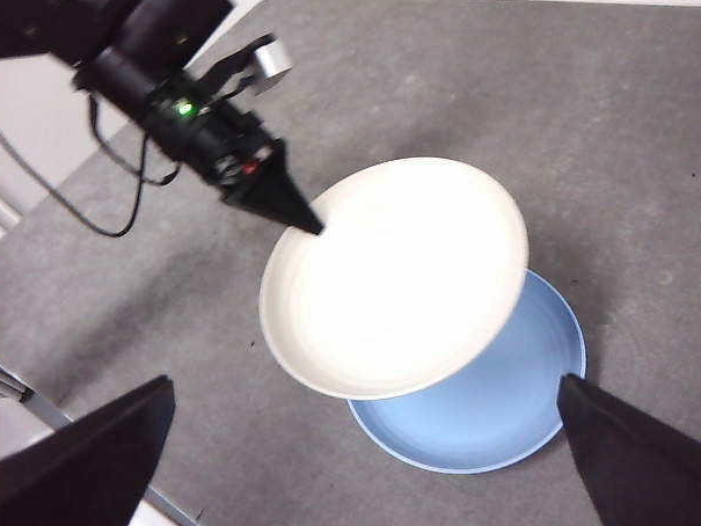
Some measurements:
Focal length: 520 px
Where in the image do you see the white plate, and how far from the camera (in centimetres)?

(392, 275), 39.0 cm

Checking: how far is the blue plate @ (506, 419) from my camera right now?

About 40.7 cm

